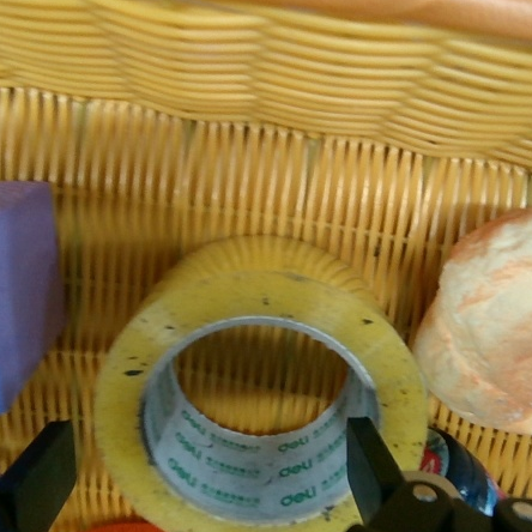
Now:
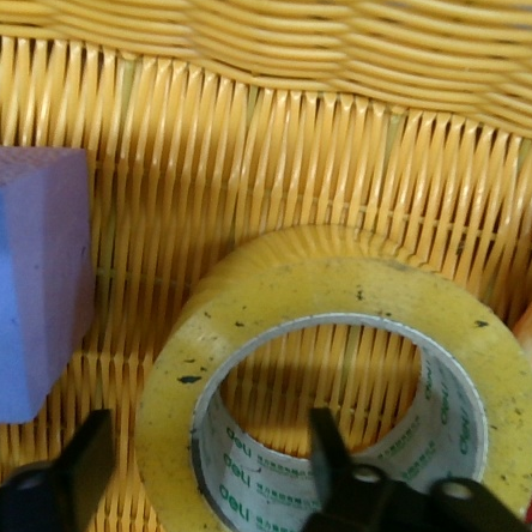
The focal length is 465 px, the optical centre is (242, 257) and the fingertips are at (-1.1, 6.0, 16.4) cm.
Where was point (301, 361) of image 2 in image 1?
[245, 350]
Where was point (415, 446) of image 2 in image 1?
[341, 422]
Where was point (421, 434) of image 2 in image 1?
[346, 412]
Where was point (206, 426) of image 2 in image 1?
[157, 410]
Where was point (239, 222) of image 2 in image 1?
[184, 234]
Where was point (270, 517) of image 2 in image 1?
[215, 483]
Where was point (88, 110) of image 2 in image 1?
[47, 145]
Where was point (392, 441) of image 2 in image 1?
[326, 418]
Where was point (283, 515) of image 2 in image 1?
[227, 482]
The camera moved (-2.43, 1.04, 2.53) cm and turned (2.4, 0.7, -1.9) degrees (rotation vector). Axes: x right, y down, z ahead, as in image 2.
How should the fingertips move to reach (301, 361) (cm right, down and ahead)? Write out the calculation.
Match in image 1: (245, 350)
Lens distortion: small
Without the rotation = (245, 350) rotated by (-2.4, -0.7, 1.9) degrees = (236, 370)
Shift in x = 236 - 301 = -65 px
Pixels from centre = 236 - 242 = -6 px
Depth = (focal length × move right - pixels from centre × move ahead) / shift = (465 × (-2.43) - (-6) × 2.53) / (-65) = (-1129.95 - (-15.18)) / (-65) = -1114.77 / (-65) = 17.2 cm
Right of the camera = (x - centre x) × depth / focal length = (301 - 242) × 17.2 / 465 = 2.2 cm
Down from the camera = (y - centre y) × depth / focal length = (361 - 257) × 17.2 / 465 = 3.8 cm
From the fingertips = (right, down, depth) - fingertips = (2.2, 3.8, 17.2) - (-1.1, 6.0, 16.4) = (3.3, -2.2, 0.8) cm
Would the fingertips close on that exact spot? no
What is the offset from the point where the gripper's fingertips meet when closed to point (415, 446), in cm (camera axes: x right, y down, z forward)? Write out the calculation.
Match in image 1: (341, 422)
Lens distortion: small
Without the rotation = (341, 422) rotated by (-2.4, -0.7, 1.9) degrees = (331, 447)
Shift in x = 331 - 415 = -84 px
Pixels from centre = 331 - 242 = 89 px
Depth = (focal length × move right - pixels from centre × move ahead) / shift = (465 × (-2.43) - 89 × 2.53) / (-84) = (-1129.95 - 225.17) / (-84) = -1355.12 / (-84) = 16.1 cm
Right of the camera = (x - centre x) × depth / focal length = (415 - 242) × 16.1 / 465 = 6.0 cm
Down from the camera = (y - centre y) × depth / focal length = (446 - 257) × 16.1 / 465 = 6.5 cm
From the fingertips = (right, down, depth) - fingertips = (6.0, 6.5, 16.1) - (-1.1, 6.0, 16.4) = (7.1, 0.5, -0.3) cm
Would the fingertips close on that exact spot? no
